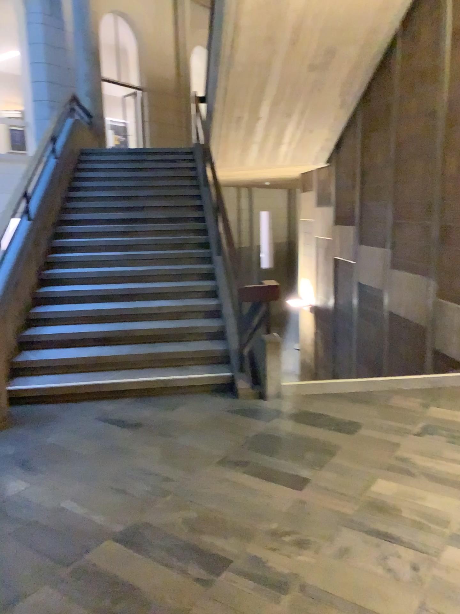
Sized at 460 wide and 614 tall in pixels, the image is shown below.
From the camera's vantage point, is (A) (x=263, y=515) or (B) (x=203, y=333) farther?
(B) (x=203, y=333)

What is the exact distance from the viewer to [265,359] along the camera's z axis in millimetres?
4184

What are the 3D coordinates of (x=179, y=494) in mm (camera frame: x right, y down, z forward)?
(-270, 1061, 2795)

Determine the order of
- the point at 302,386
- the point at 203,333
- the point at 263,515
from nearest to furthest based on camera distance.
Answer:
the point at 263,515 < the point at 302,386 < the point at 203,333

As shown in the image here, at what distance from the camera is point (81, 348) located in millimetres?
4695

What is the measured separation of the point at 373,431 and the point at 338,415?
1.17ft

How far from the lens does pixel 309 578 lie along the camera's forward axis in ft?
7.02

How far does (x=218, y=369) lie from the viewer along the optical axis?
4.57m

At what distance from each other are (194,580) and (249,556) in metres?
0.27

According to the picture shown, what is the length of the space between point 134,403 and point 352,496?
2043mm

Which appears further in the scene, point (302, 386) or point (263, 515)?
point (302, 386)

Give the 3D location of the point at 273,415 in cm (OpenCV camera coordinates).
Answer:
(33, 87, 386)

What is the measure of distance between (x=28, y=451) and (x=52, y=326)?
177 centimetres

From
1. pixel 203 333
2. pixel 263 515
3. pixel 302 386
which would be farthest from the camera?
pixel 203 333

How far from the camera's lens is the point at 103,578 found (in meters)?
2.17

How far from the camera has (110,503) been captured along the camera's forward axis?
2.72 m

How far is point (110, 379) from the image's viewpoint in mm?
4363

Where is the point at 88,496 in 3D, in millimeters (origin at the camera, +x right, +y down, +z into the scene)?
(-768, 1073, 2791)

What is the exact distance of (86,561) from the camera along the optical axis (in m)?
2.27

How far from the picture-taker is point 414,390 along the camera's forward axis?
427 centimetres

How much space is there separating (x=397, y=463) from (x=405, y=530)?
2.19ft

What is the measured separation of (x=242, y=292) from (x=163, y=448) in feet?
4.69
